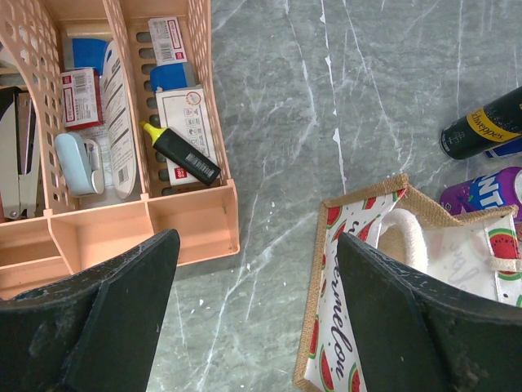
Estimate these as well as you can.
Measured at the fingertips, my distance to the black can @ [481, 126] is 39.6 centimeters.
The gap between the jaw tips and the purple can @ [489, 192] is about 35.0 centimeters.
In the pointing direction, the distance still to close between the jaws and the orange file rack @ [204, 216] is 14.5 centimeters.
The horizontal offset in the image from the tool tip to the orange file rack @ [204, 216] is 6.9 centimeters left.
